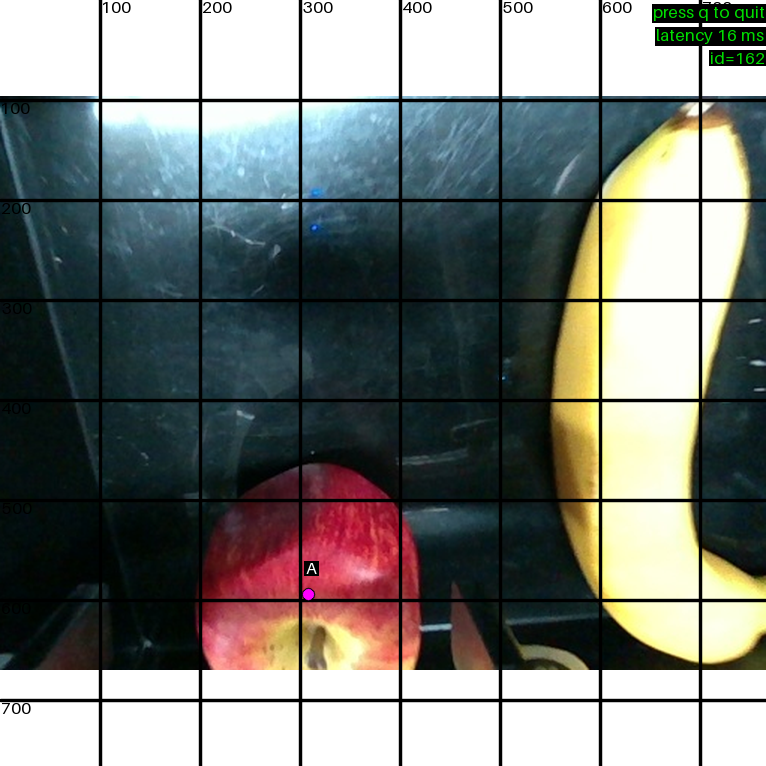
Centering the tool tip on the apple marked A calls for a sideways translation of 7mm right.
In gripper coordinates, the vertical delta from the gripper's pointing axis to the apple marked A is 6mm up.
